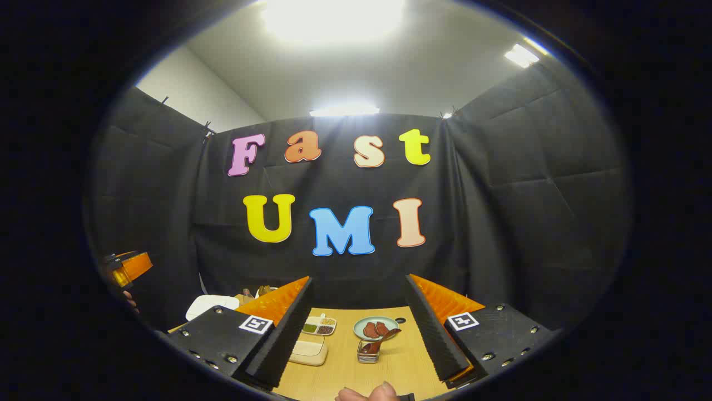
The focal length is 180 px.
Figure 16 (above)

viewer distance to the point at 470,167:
33 inches
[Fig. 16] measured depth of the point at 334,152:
40 inches
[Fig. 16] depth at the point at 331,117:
42 inches
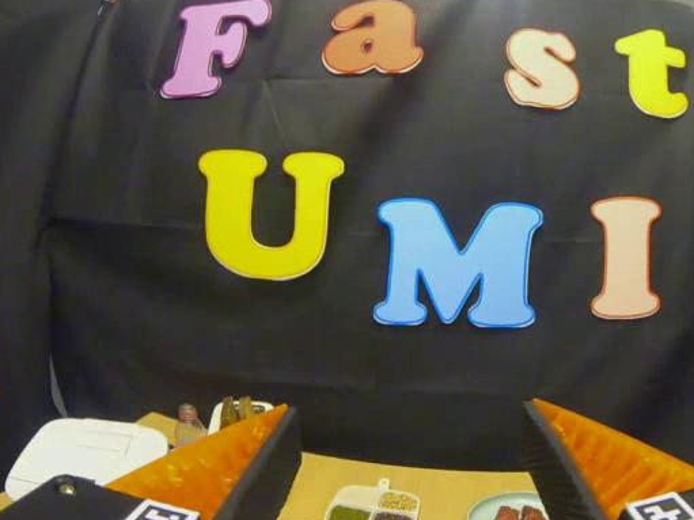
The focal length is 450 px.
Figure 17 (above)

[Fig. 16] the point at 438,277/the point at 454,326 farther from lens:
The point at 438,277
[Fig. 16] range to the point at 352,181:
39 inches
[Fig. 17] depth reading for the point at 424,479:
30 inches
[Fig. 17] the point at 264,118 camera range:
36 inches
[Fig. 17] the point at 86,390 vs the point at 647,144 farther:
The point at 86,390
